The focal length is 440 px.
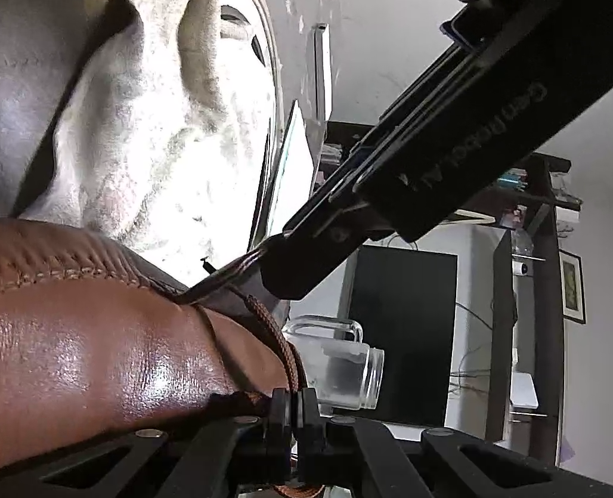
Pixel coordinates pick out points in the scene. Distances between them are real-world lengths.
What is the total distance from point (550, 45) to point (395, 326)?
2462 millimetres

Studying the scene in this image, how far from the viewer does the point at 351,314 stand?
2519 millimetres

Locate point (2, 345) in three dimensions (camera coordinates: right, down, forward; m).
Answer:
(-0.068, 0.020, 0.081)

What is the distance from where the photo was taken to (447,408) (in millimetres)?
2233

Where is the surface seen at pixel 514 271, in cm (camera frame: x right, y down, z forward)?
(119.0, 10.7, 235.3)

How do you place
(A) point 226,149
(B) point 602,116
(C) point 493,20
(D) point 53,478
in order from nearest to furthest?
(D) point 53,478 < (C) point 493,20 < (A) point 226,149 < (B) point 602,116

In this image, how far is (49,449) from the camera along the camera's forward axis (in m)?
0.084

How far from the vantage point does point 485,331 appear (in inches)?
95.08

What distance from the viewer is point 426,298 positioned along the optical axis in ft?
8.208

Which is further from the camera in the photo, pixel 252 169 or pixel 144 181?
pixel 252 169

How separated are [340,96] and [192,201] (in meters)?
2.493

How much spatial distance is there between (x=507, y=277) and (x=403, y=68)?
1320 millimetres

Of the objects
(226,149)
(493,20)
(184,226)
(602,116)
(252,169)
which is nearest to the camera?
(493,20)

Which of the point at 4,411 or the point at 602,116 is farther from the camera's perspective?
the point at 602,116

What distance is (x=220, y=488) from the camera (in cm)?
6.6

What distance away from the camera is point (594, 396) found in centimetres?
203.5

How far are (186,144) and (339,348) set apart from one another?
29.3cm

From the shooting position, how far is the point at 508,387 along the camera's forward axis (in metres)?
2.047

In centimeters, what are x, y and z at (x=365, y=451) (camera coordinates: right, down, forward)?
(1.2, 3.9, 7.9)

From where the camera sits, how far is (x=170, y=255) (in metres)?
0.263

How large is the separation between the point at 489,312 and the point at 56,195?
2.627 metres

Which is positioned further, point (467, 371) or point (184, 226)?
point (467, 371)

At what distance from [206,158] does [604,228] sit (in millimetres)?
3042
